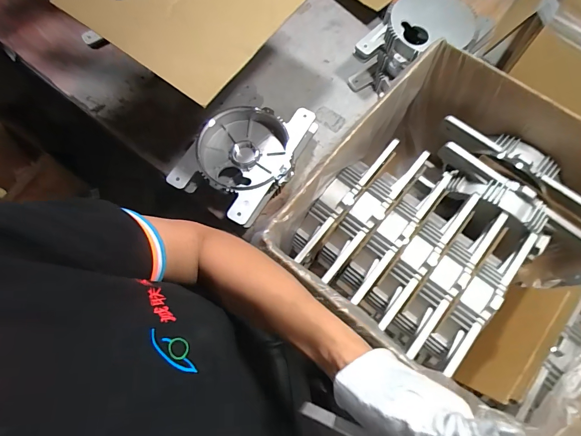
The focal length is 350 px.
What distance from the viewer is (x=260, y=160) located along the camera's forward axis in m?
0.715

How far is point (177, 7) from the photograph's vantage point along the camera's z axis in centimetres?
70.6

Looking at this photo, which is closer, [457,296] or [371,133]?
[457,296]

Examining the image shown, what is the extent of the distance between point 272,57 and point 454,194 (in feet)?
1.805

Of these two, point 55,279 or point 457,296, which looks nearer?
point 55,279

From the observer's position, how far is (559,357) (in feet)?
1.489

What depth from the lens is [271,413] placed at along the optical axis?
33.1 cm

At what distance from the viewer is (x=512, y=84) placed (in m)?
0.497

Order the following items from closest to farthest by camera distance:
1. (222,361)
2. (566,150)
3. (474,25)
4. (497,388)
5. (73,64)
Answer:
1. (222,361)
2. (497,388)
3. (566,150)
4. (474,25)
5. (73,64)

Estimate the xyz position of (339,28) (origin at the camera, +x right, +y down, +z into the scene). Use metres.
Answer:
(0.130, -0.497, 0.913)

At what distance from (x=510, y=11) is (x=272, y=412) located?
3.493ft

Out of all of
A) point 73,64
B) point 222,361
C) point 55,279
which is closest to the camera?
point 55,279

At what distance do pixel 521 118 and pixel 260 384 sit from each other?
20.80 inches

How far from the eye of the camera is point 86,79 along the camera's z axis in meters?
0.813

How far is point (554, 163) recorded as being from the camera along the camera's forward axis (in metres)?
0.534

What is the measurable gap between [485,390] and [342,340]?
0.340 m

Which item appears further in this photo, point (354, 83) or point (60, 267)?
point (354, 83)

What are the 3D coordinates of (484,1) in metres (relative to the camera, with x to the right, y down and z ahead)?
(0.519, -0.581, 0.931)

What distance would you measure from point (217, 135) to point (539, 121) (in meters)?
0.566

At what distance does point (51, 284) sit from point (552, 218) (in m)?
0.618

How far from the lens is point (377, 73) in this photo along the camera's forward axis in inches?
31.72

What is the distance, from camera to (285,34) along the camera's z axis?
2.879ft

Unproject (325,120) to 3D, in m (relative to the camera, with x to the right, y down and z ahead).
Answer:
(0.081, -0.225, 0.800)
